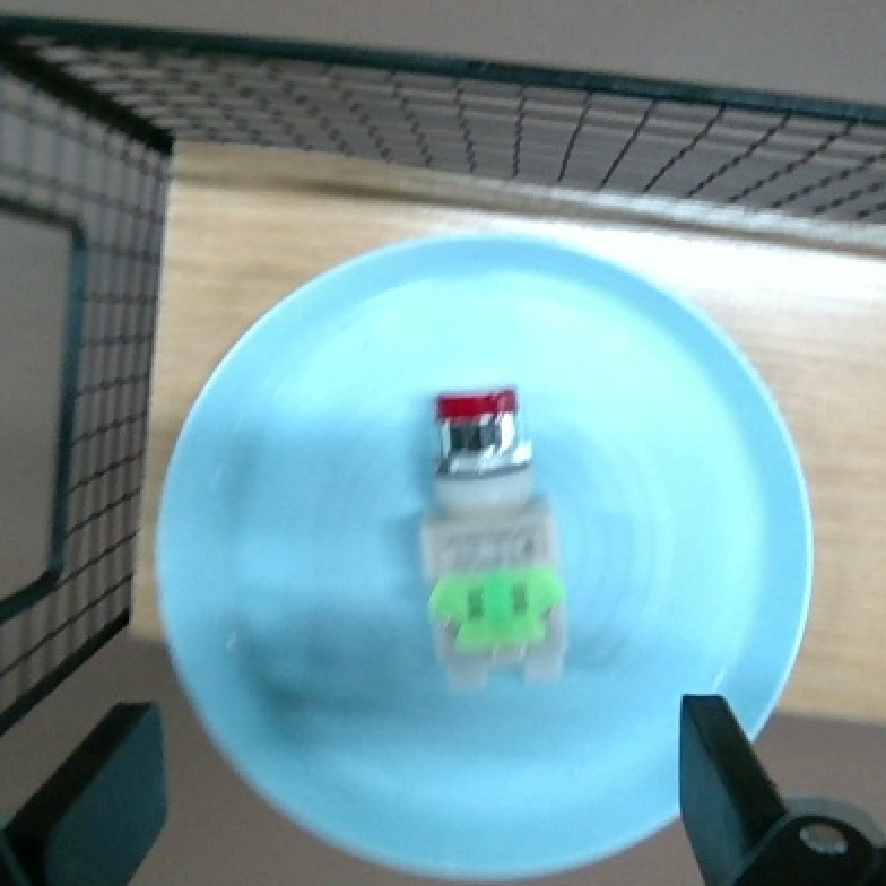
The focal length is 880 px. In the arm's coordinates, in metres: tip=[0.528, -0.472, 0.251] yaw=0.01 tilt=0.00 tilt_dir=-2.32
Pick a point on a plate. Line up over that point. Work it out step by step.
Plate: pixel (301, 468)
Spot straight below the gripper: (445, 586)
Gap right in the picture ≈ -0.044 m
Gap up in the picture ≈ 0.029 m
Picture right, in the arm's axes = (cos(yaw), sin(yaw)) = (cos(0.01), sin(0.01)) = (1.000, 0.010)
Picture up, in the arm's axes = (-sin(yaw), cos(yaw)) = (-0.010, 1.000)
Move = gap right * picture right + gap up * picture up = -0.044 * (1.000, 0.010) + 0.029 * (-0.010, 1.000) = (-0.044, 0.029) m
New position = tip + move = (0.528, -0.472) + (-0.044, 0.029) = (0.484, -0.443) m
Length of the move = sqrt((-0.044)^2 + 0.029^2) = 0.053 m
Lined up before moving (within 0.02 m)? 0.053 >= 0.02, so no
